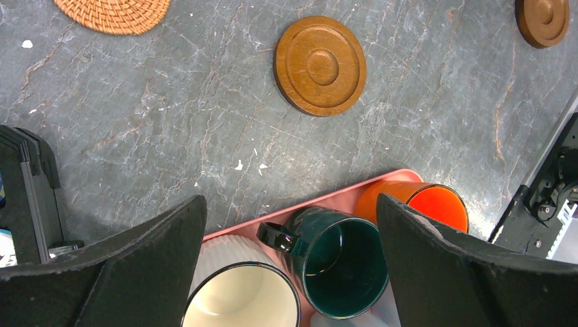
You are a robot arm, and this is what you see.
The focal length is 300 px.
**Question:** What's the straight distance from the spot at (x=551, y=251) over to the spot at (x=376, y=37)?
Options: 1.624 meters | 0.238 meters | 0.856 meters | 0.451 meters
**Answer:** 0.451 meters

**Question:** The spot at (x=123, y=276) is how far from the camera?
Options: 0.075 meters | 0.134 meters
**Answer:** 0.075 meters

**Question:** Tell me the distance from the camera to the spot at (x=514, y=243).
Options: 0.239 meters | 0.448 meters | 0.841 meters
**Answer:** 0.448 meters

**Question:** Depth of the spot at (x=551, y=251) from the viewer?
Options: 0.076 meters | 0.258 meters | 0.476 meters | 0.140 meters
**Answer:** 0.476 meters

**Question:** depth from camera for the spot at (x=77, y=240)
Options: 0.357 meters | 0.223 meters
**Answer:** 0.223 meters

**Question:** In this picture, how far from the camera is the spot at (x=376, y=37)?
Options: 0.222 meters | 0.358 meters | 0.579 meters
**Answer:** 0.358 meters

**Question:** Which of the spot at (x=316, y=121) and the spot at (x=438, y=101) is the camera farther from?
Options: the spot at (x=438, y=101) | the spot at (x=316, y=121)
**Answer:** the spot at (x=438, y=101)

